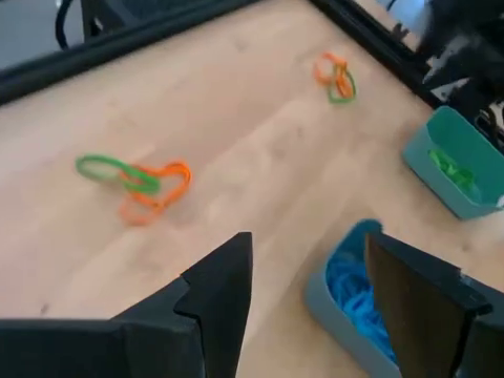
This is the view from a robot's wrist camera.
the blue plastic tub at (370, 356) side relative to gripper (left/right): right
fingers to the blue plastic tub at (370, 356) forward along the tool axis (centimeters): 12.2
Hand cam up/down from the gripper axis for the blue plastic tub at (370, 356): down
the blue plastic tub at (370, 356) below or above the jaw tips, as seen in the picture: below
